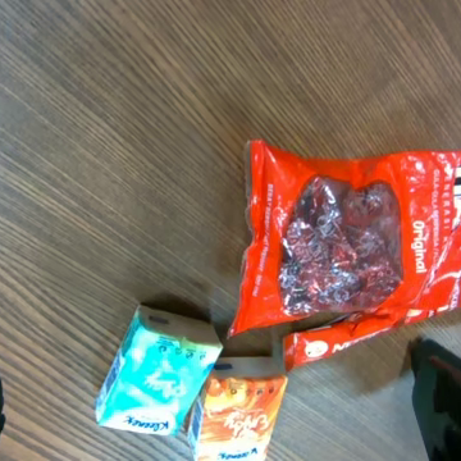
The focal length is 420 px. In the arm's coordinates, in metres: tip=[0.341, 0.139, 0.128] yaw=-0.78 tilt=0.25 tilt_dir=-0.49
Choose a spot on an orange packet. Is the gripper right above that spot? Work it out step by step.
Orange packet: at (233, 418)
Where the gripper would land: (143, 198)
Error right in the image ≈ 0.047 m
Error up in the image ≈ -0.142 m
Image right, in the arm's axes = (cos(yaw), sin(yaw)) = (cos(-0.78), sin(-0.78)) = (0.711, -0.703)
Image up, in the arm's axes = (-sin(yaw), cos(yaw)) = (0.703, 0.711)
Move = error right × image right + error up × image up = 0.047 × (0.711, -0.703) + (-0.142) × (0.703, 0.711) = (-0.066, -0.134) m
Goal = tip + move = (0.341, 0.139) + (-0.066, -0.134) = (0.275, 0.005) m
Distance to move = √((-0.066)² + (-0.134)²) = 0.149 m
Lined up (within 0.02 m)? 0.149 ≥ 0.02, so no
